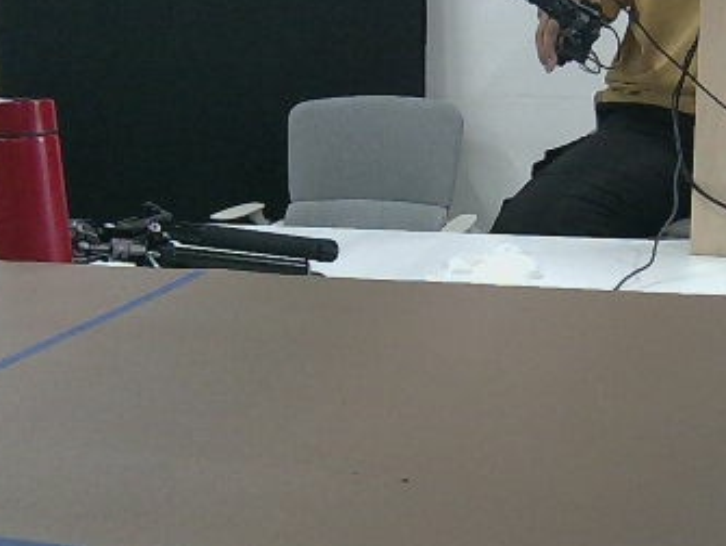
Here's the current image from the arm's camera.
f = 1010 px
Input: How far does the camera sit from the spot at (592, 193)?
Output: 1.48 meters
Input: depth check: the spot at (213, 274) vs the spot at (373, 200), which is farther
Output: the spot at (373, 200)
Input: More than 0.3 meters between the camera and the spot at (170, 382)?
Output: yes
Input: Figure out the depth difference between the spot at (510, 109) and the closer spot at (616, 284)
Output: 1.47 meters
